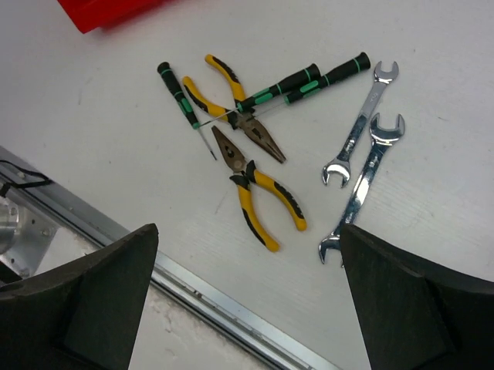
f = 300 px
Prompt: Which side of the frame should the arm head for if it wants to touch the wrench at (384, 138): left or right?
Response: right

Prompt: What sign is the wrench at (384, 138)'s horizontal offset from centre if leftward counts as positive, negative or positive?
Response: negative

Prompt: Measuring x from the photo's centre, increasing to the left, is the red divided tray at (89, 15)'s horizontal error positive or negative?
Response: positive

